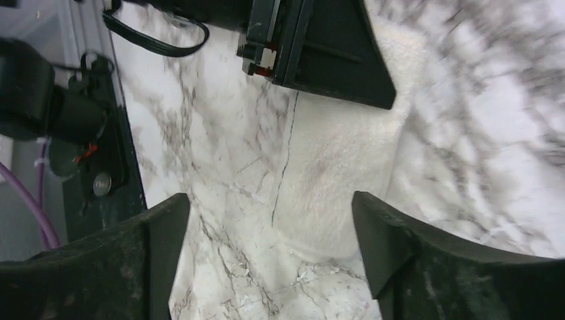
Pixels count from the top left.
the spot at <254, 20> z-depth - 14.2 cm
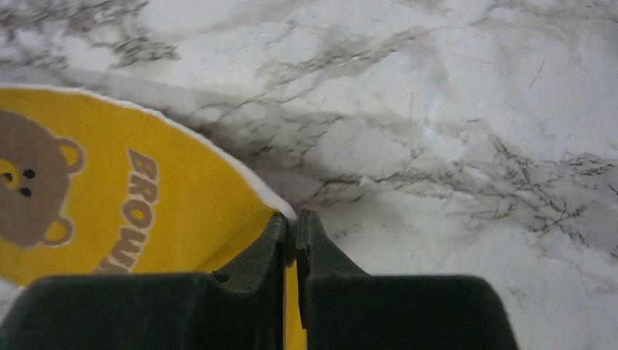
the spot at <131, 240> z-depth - 28.8 cm
